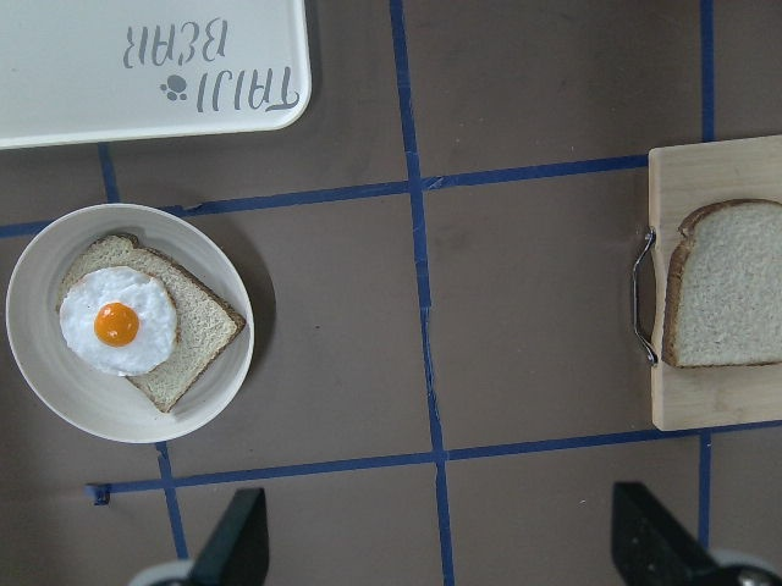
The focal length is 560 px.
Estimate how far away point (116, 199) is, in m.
0.46
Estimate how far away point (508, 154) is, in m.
0.45
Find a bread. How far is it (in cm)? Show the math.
Location: (723, 296)
Opposite edges: (722, 203), (722, 365)
Size in pixels = 365 − 203 = 162 px
Actual size ≈ 13.2 cm
Distance = focal length × actual size ÷ size in pixels = 560 × 13.2 ÷ 162 = 45.6 cm
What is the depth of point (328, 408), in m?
0.49
